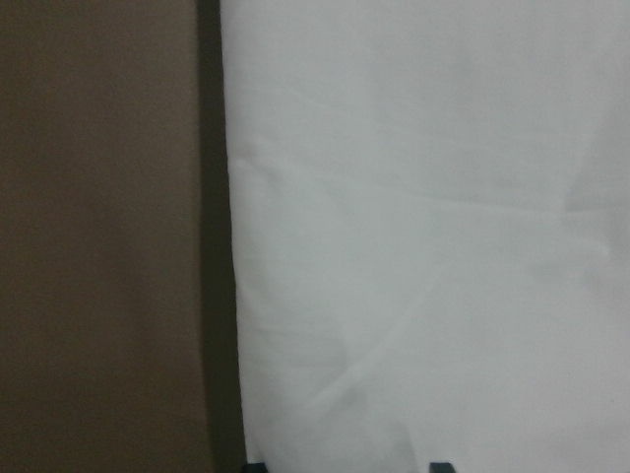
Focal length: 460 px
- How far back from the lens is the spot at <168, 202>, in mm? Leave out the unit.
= 148
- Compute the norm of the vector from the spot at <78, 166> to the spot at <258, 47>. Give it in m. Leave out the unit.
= 0.073
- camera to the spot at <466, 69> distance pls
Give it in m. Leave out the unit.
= 0.202
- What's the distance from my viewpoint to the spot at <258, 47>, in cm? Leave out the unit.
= 16.3
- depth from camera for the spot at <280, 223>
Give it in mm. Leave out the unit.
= 162
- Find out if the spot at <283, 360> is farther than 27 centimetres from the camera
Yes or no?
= No.
